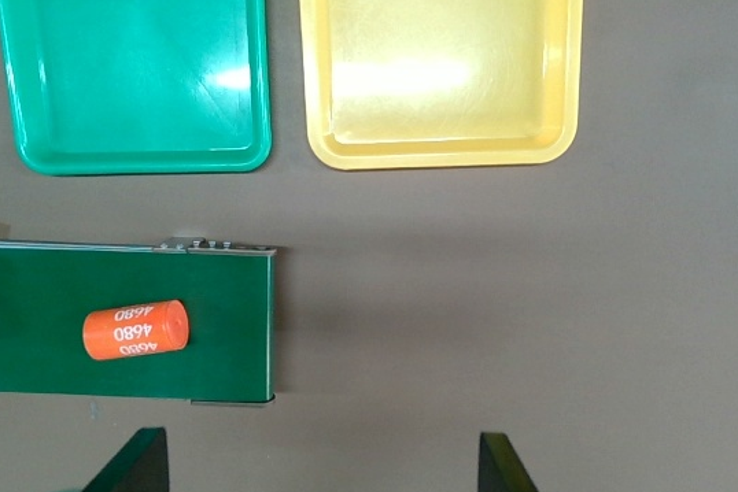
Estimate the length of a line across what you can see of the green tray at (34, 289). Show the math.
Actual size ≈ 15.0 cm
Edges: (94, 394), (98, 246)
Size in pixels = √((98 − 94)² + (394 − 246)²) = 148 px
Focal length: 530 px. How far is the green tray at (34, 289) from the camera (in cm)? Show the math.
Depth = focal length × actual size / size in pixels = 530 × 15.0 / 148 = 53.7 cm
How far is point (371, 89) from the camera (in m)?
0.535
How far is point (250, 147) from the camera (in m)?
0.538
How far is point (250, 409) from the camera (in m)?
0.603
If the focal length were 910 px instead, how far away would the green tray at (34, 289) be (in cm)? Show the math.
Depth = focal length × actual size / size in pixels = 910 × 15.0 / 148 = 92.2 cm
